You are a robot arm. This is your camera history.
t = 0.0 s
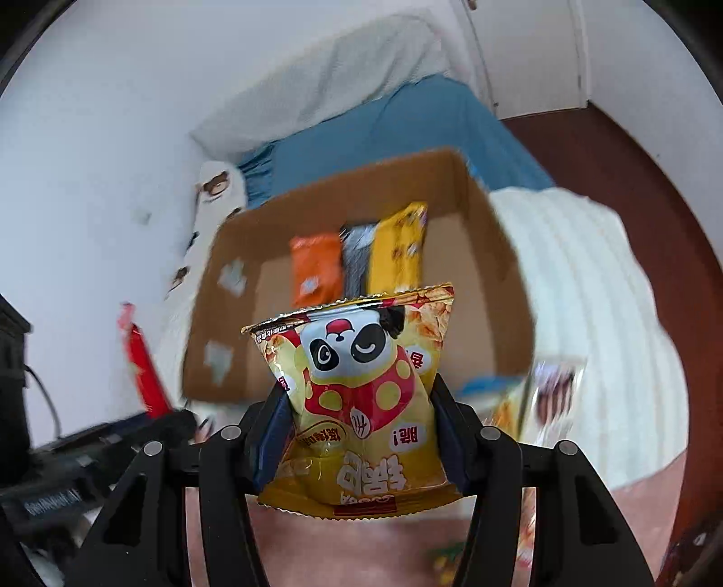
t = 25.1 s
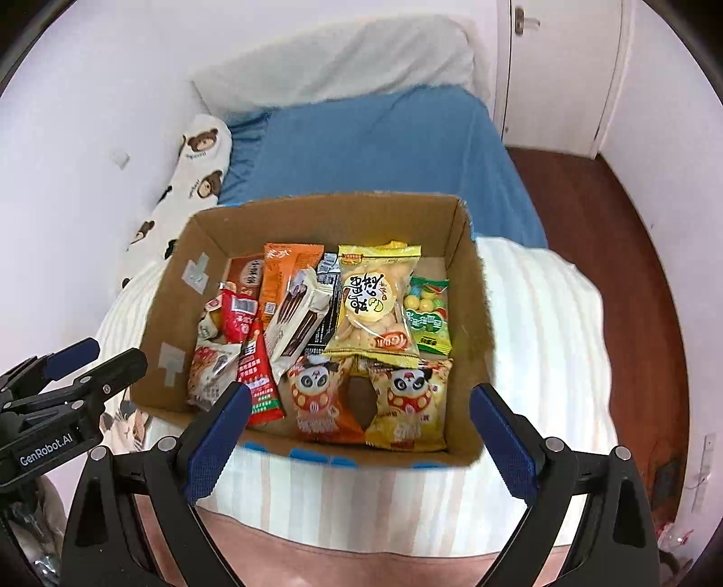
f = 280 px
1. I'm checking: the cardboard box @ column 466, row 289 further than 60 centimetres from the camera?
no
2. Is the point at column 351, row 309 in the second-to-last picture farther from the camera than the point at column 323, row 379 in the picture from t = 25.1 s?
no
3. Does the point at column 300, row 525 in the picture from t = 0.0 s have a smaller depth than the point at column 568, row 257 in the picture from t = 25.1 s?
yes
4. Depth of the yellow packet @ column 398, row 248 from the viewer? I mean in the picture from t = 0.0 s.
approx. 29.3 centimetres
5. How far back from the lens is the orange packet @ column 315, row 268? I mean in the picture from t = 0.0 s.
approx. 32.8 centimetres
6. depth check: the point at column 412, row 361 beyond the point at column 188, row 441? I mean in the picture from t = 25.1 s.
yes
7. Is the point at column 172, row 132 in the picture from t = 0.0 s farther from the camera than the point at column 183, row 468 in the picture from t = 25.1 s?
yes
